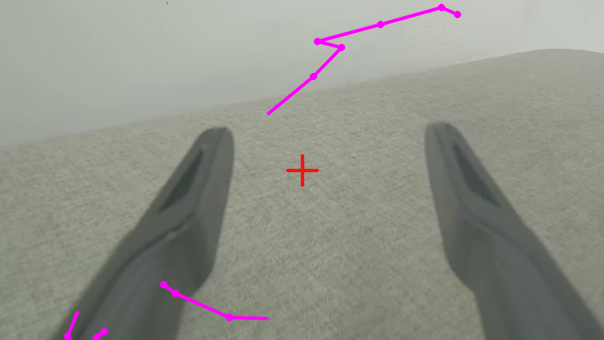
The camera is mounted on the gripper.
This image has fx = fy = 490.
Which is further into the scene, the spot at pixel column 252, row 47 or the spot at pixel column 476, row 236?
spot at pixel column 252, row 47
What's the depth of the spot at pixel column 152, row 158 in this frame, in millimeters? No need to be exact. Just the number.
212
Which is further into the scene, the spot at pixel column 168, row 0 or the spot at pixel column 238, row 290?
spot at pixel column 168, row 0
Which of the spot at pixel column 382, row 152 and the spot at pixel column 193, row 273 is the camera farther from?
spot at pixel column 382, row 152
